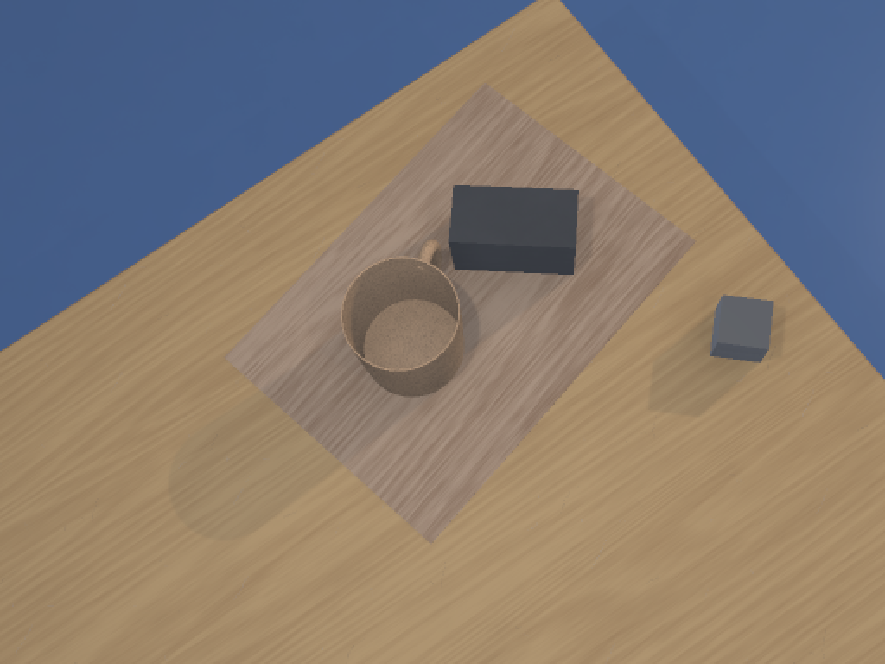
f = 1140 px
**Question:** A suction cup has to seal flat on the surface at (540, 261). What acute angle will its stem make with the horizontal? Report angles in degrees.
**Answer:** 0°.

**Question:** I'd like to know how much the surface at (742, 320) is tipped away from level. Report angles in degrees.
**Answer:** 0°.

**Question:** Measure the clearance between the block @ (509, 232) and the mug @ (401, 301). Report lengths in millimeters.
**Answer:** 6mm.

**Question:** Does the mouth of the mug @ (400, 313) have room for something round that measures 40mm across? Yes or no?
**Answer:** Yes.

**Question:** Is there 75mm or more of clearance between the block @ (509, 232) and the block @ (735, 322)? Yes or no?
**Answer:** Yes.

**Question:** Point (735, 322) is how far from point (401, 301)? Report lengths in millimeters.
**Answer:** 253mm.

